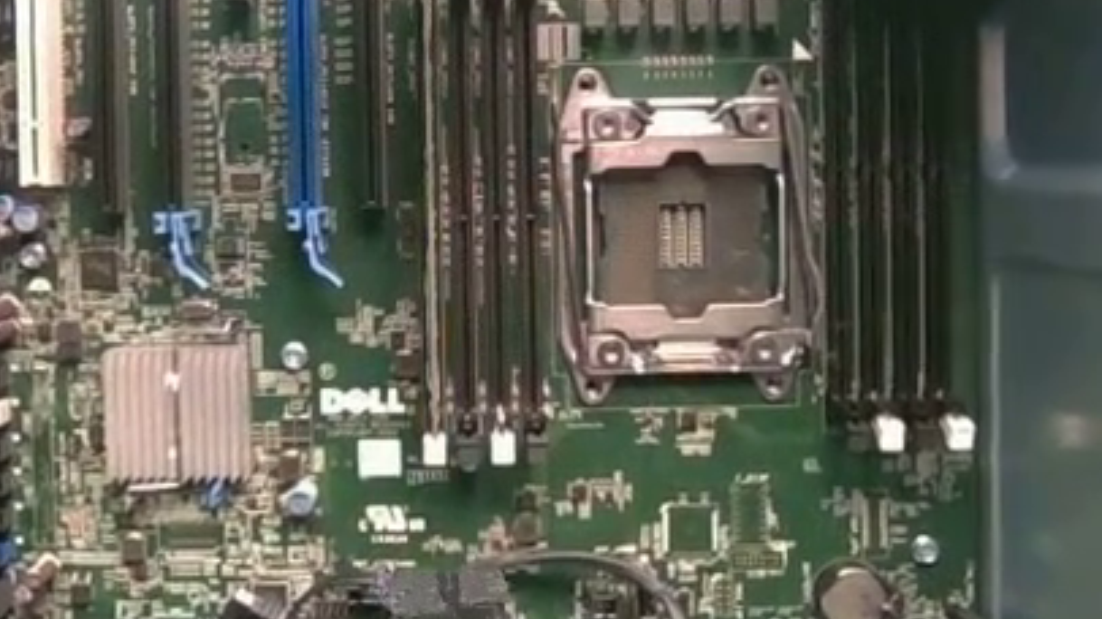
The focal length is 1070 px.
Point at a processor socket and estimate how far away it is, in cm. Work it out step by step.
Position in the image: (677, 280)
Opposite edges: (674, 100), (685, 374)
Size in the image = sqrt((685 - 674)^2 + (374 - 100)^2) = 274 px
Actual size: about 8.5 cm
Distance = focal length * actual size / size in the image = 1070 * 8.5 / 274 = 33.2 cm
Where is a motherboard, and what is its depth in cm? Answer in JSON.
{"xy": [479, 164], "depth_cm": 33.7}
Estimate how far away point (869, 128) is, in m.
0.332
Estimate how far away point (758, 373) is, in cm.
33.2
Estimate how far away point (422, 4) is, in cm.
33.4
